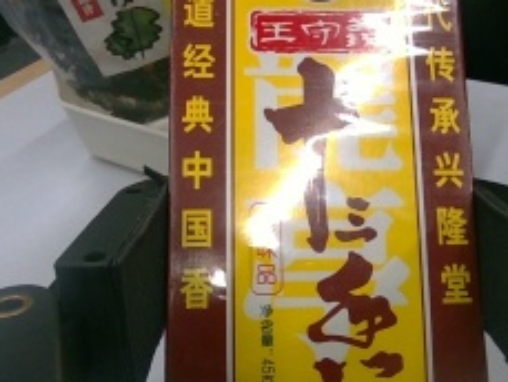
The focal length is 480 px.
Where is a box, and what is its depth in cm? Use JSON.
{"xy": [324, 300], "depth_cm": 8.1}
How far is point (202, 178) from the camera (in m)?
0.083
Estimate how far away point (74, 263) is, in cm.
6.2
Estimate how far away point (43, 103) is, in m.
0.417
